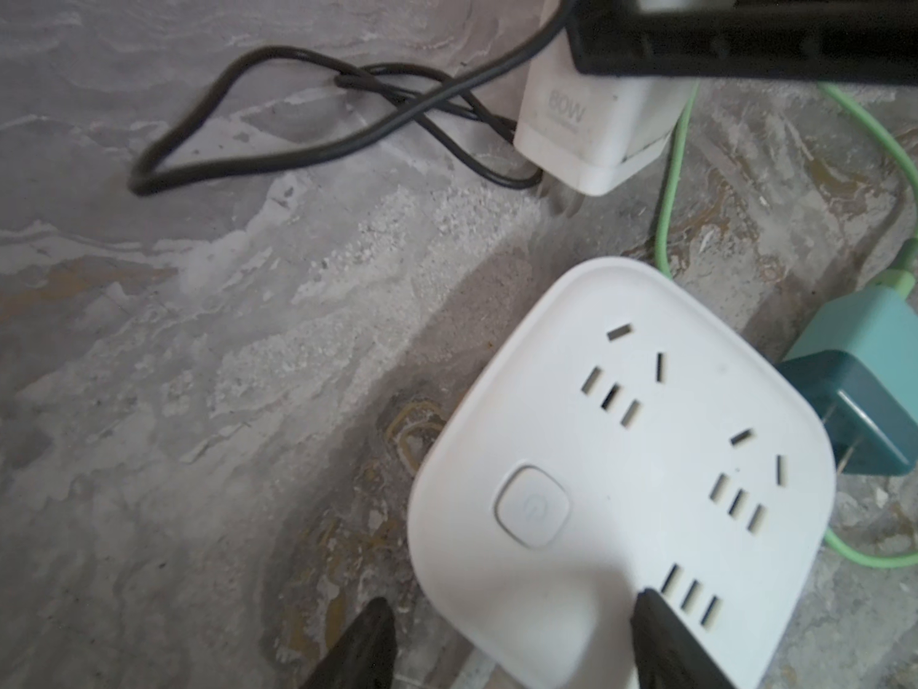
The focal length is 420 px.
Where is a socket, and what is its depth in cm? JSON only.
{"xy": [628, 465], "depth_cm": 9.9}
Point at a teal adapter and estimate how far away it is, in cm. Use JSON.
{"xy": [869, 365], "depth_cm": 12.5}
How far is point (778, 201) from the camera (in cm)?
16.1
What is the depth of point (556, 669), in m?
0.089
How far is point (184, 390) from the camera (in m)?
0.111
